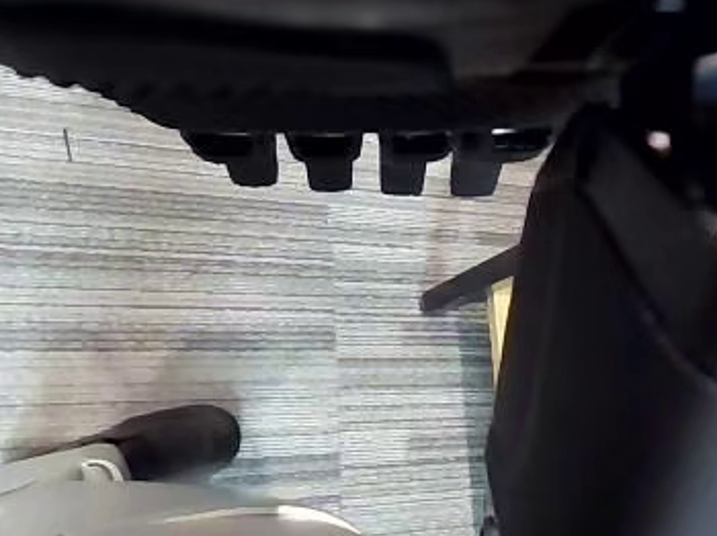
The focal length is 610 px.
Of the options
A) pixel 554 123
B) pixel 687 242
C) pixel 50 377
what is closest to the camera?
pixel 687 242

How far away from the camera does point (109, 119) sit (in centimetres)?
55.1

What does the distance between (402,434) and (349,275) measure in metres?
0.161

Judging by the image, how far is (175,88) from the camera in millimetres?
65

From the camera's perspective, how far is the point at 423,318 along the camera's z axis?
615mm

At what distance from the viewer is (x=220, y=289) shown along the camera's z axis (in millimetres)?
558

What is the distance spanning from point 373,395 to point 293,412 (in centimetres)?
7.8

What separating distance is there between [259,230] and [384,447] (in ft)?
0.775

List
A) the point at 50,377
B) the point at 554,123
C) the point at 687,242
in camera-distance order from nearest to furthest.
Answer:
the point at 687,242 → the point at 554,123 → the point at 50,377

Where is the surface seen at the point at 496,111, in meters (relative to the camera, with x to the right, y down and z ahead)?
(0.015, -0.017, 0.067)

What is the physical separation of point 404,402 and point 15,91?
0.449 m

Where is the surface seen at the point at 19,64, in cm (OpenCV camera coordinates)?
(-3.4, -2.0, 6.1)

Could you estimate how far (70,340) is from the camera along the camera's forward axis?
51.5cm

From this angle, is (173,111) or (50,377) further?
(50,377)

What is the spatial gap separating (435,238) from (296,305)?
0.164 metres

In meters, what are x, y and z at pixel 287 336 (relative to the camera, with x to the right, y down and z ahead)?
(-0.066, 0.064, 0.570)

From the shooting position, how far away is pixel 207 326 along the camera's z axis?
55.0cm

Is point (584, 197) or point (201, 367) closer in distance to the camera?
point (584, 197)

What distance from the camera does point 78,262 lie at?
0.526 metres

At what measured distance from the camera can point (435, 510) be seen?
1.926ft

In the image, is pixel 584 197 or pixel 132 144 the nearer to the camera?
pixel 584 197

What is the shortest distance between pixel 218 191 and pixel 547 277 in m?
0.539

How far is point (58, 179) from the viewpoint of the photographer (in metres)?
0.531
